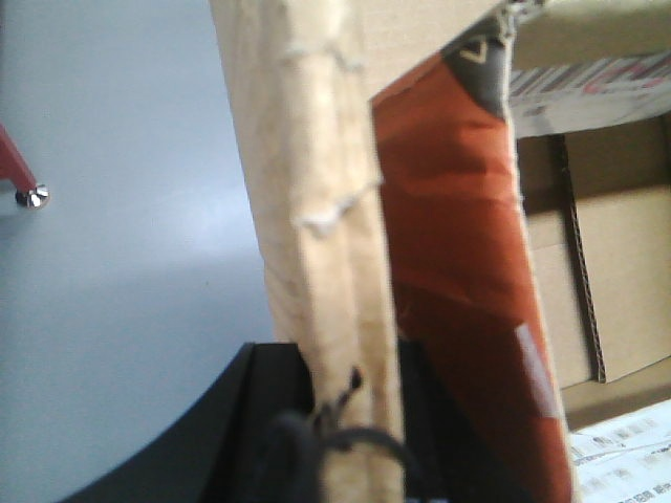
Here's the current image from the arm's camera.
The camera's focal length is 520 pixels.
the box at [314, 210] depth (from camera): 0.082m
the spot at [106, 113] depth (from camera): 1.110m
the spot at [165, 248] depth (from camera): 1.084m
